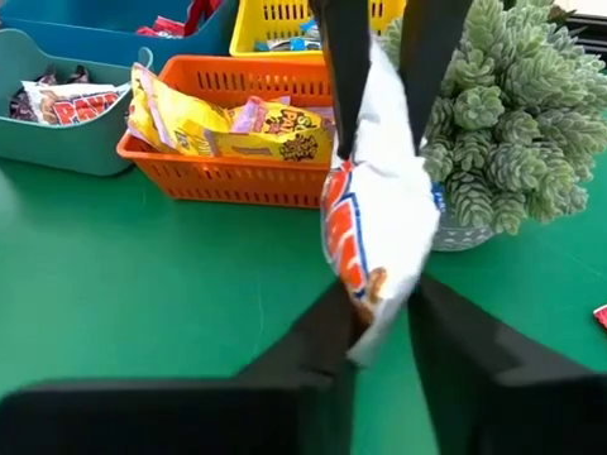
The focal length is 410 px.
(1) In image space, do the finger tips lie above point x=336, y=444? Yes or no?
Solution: yes
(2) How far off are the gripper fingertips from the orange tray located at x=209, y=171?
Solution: around 7.4 inches
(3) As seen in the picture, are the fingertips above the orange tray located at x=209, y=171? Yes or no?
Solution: no
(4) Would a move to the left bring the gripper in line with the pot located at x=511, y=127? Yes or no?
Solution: no
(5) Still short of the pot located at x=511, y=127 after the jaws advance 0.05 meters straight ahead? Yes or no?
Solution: yes
